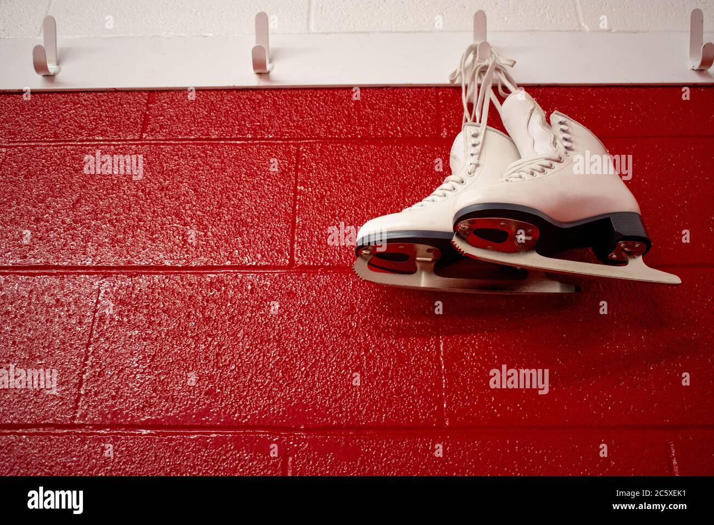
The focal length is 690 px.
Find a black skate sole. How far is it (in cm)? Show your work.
Location: (552, 232)
Edge pixels: (455, 223), (650, 242)
Size in the image = √((650 − 455)² + (242 − 223)²) = 196 px
Physical size ≈ 23.0 cm
Depth = focal length × physical size ÷ size in the image = 690 × 23.0 ÷ 196 = 81.0 cm
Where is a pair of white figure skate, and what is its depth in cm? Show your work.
Location: (511, 204)
Edge pixels: (360, 229), (625, 186)
Size in the image = √((625 − 360)² + (229 − 186)²) = 268 px
Physical size ≈ 32.8 cm
Depth = focal length × physical size ÷ size in the image = 690 × 32.8 ÷ 268 = 84.4 cm
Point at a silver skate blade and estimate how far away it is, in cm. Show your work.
Location: (569, 266)
Edge pixels: (456, 247), (680, 279)
Size in the image = √((680 − 456)² + (279 − 247)²) = 226 px
Physical size ≈ 26.4 cm
Depth = focal length × physical size ÷ size in the image = 690 × 26.4 ÷ 226 = 80.6 cm
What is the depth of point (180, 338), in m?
0.920
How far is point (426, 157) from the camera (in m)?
1.017
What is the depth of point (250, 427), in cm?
87.0
